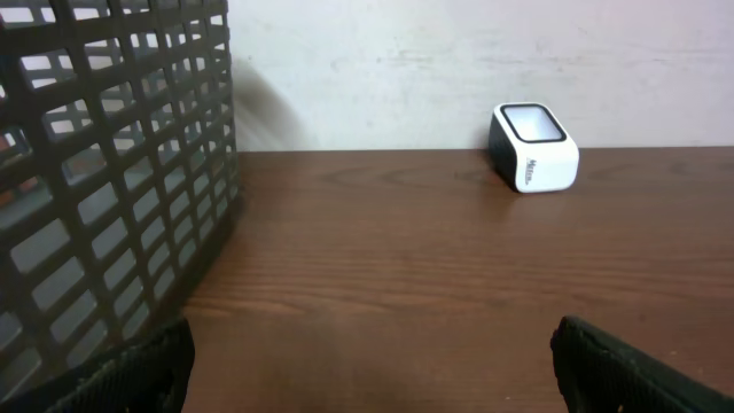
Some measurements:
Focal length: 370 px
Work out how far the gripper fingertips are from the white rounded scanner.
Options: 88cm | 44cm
44cm

